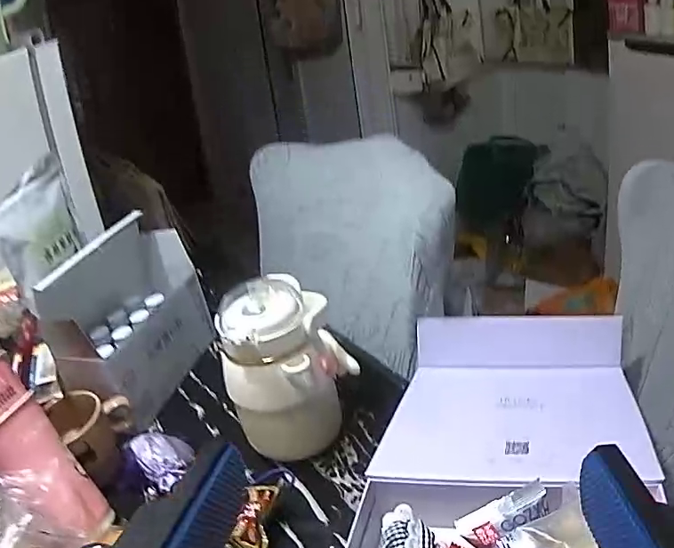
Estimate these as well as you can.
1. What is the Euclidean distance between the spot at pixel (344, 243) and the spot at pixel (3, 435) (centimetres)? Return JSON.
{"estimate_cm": 48.4}
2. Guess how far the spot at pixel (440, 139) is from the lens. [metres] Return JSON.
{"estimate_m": 2.119}
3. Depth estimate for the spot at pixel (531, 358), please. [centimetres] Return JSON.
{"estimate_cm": 54.2}
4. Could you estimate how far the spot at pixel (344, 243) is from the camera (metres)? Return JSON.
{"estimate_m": 0.725}
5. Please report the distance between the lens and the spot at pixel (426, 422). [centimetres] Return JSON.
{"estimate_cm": 45.8}
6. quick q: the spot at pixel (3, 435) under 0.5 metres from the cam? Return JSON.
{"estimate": true}
